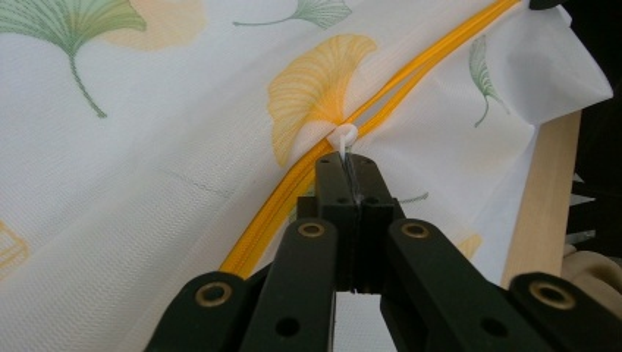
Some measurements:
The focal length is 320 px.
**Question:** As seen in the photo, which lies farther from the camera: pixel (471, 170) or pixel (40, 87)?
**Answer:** pixel (471, 170)

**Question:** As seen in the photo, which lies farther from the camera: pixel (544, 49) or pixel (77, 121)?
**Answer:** pixel (544, 49)

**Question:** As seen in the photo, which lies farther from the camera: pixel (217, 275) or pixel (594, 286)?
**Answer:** pixel (594, 286)

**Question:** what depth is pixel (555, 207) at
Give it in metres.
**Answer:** 0.254

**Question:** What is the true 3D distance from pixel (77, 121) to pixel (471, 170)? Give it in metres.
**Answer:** 0.202

